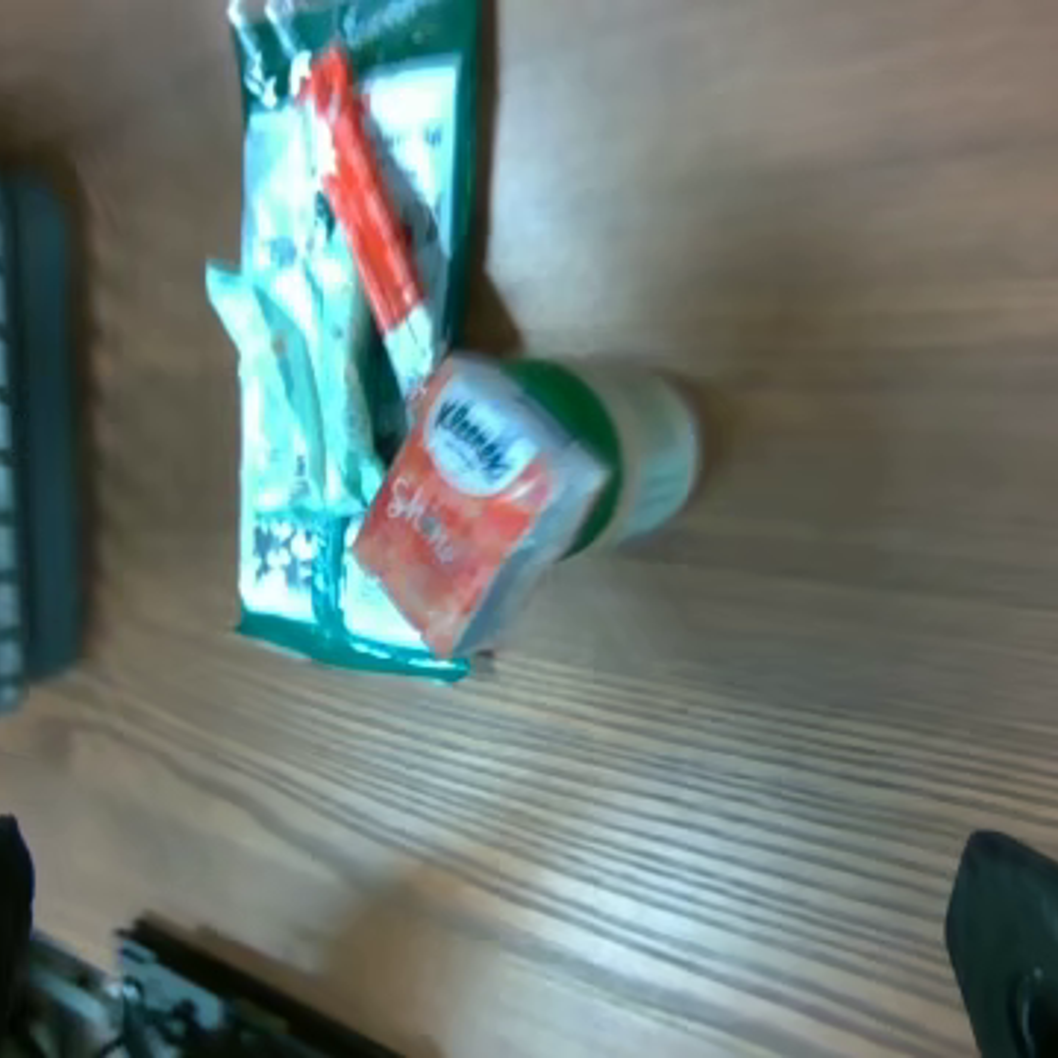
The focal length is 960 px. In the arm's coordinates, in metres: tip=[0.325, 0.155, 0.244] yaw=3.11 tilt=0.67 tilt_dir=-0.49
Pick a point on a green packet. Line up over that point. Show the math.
Green packet: at (318, 392)
Spot straight below the gripper: (958, 545)
Offset right in the image: about -0.247 m
Offset up in the image: about 0.045 m
Image right, in the arm's axes = (cos(yaw), sin(yaw)) = (cos(3.11), sin(3.11)) = (-1.000, 0.032)
Image up, in the arm's axes = (-sin(yaw), cos(yaw)) = (-0.032, -1.000)
Move = offset right * image right + offset up * image up = -0.247 * (-1.000, 0.032) + 0.045 * (-0.032, -1.000) = (0.246, -0.053) m
Goal = tip + move = (0.325, 0.155) + (0.246, -0.053) = (0.571, 0.102) m
Distance to move = sqrt(0.246^2 + (-0.053)^2) = 0.252 m
Lined up before moving (within 0.02 m)? 0.252 >= 0.02, so no
